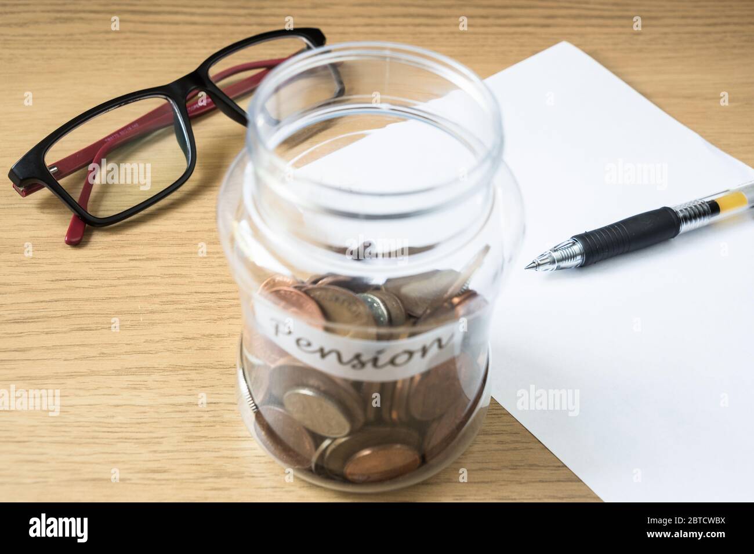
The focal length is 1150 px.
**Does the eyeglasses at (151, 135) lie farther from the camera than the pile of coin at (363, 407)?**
yes

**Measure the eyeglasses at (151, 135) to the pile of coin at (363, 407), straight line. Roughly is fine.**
It's about 18cm.

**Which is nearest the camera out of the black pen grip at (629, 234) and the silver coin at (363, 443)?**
That would be the silver coin.

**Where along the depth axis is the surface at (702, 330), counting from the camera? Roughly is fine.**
Somewhere near 39cm.

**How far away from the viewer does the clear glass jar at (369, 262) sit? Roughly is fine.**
It's 34cm away.

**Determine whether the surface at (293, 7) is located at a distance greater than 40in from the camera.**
no

